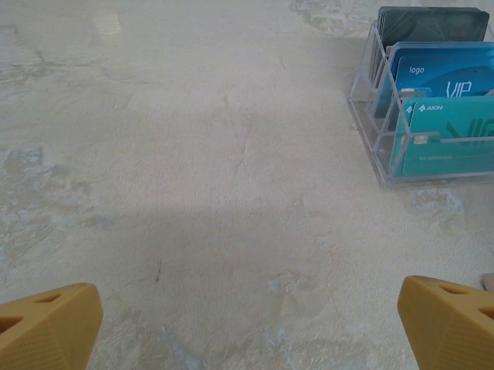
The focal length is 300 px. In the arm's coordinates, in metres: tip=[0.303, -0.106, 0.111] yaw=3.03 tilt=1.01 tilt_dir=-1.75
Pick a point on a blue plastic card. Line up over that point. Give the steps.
Blue plastic card: pixel (439, 72)
Spot straight below the gripper: (228, 328)
Gap right in the picture ≈ 0.149 m
Gap up in the picture ≈ 0.169 m
Picture right, in the arm's axes = (cos(yaw), sin(yaw)) = (cos(3.03), sin(3.03)) = (-0.994, 0.111)
Picture up, in the arm's axes = (-sin(yaw), cos(yaw)) = (-0.111, -0.994)
Move = gap right × picture right + gap up × picture up = 0.149 × (-0.994, 0.111) + 0.169 × (-0.111, -0.994) = (-0.167, -0.151) m
New position = tip + move = (0.303, -0.106) + (-0.167, -0.151) = (0.136, -0.257) m
Distance to move = √((-0.167)² + (-0.151)²) = 0.225 m
Lined up already (within 0.02 m)? 0.225 ≥ 0.02, so no
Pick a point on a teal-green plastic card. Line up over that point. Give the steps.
Teal-green plastic card: pixel (456, 138)
Spot straight below the gripper: (228, 328)
Gap right in the picture ≈ 0.165 m
Gap up in the picture ≈ 0.127 m
Picture right, in the arm's axes = (cos(yaw), sin(yaw)) = (cos(3.03), sin(3.03)) = (-0.994, 0.111)
Picture up, in the arm's axes = (-sin(yaw), cos(yaw)) = (-0.111, -0.994)
Move = gap right × picture right + gap up × picture up = 0.165 × (-0.994, 0.111) + 0.127 × (-0.111, -0.994) = (-0.178, -0.108) m
New position = tip + move = (0.303, -0.106) + (-0.178, -0.108) = (0.125, -0.214) m
Distance to move = √((-0.178)² + (-0.108)²) = 0.208 m
Lined up already (within 0.02 m)? 0.208 ≥ 0.02, so no
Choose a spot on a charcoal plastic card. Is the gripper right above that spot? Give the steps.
Charcoal plastic card: pixel (433, 23)
Spot straight below the gripper: (228, 328)
Gap right in the picture ≈ 0.146 m
Gap up in the picture ≈ 0.205 m
Picture right, in the arm's axes = (cos(yaw), sin(yaw)) = (cos(3.03), sin(3.03)) = (-0.994, 0.111)
Picture up, in the arm's axes = (-sin(yaw), cos(yaw)) = (-0.111, -0.994)
Move = gap right × picture right + gap up × picture up = 0.146 × (-0.994, 0.111) + 0.205 × (-0.111, -0.994) = (-0.168, -0.188) m
New position = tip + move = (0.303, -0.106) + (-0.168, -0.188) = (0.135, -0.294) m
Distance to move = √((-0.168)² + (-0.188)²) = 0.252 m
Lined up (within 0.02 m)? 0.252 ≥ 0.02, so no
